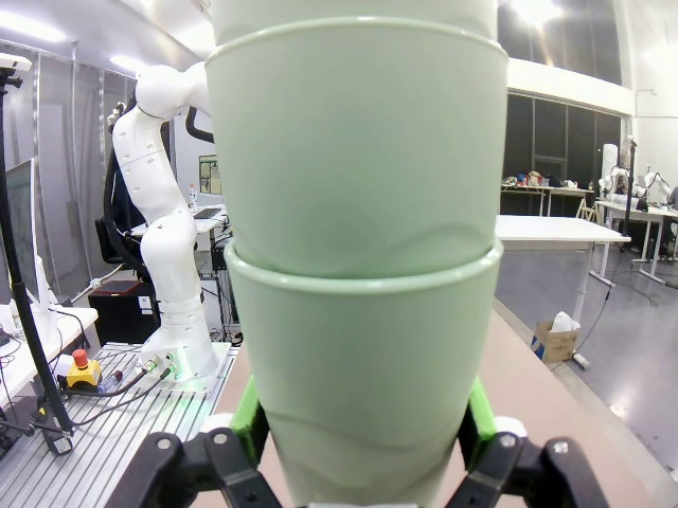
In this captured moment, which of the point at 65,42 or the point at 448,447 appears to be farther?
the point at 65,42

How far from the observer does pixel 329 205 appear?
6.4 cm

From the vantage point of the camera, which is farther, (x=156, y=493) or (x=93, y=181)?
(x=93, y=181)

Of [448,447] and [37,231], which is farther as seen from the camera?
[37,231]

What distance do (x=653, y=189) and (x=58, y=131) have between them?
7.526m

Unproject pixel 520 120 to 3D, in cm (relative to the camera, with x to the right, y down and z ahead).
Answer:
(320.9, -261.6, 584.3)

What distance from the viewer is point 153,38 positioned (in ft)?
9.748

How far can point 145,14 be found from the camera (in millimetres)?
2368

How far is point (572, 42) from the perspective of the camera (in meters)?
4.692

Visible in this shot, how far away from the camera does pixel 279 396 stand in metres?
0.088

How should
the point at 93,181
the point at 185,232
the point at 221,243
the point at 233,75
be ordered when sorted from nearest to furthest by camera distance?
the point at 233,75
the point at 185,232
the point at 221,243
the point at 93,181

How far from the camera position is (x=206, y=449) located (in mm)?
90

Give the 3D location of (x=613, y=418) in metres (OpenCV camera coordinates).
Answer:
(1.541, 0.850, 1.615)

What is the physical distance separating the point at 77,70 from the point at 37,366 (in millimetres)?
3919

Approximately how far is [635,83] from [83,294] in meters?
8.612

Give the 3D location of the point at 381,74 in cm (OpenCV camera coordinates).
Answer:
(0.7, -3.1, 5.5)

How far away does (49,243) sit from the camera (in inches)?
107.41

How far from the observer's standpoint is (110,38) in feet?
8.904

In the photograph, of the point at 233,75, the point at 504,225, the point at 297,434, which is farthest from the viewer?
the point at 504,225

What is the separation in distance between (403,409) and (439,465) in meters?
0.035

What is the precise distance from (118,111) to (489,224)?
2505 millimetres

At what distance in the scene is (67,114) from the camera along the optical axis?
9.288ft

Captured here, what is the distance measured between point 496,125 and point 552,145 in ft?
24.040
